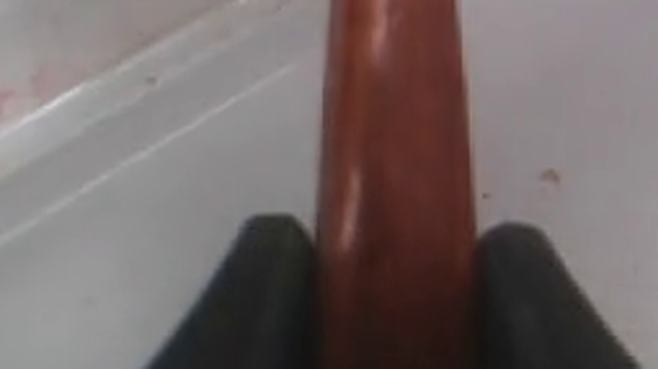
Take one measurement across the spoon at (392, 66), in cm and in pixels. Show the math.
Real size ~ 1.2 cm
Opposite edges: (329, 66), (464, 67)
Size in the image = sqrt((464 - 329)**2 + (67 - 66)**2) = 135 px
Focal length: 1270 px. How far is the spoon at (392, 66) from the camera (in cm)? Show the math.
Distance = focal length * real size / size in the image = 1270 * 1.2 / 135 = 11.3 cm
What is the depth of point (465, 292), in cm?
11.0
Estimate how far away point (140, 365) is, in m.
0.221
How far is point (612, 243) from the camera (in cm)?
25.8
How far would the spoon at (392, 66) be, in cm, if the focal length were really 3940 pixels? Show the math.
Distance = focal length * real size / size in the image = 3940 * 1.2 / 135 = 35.0 cm
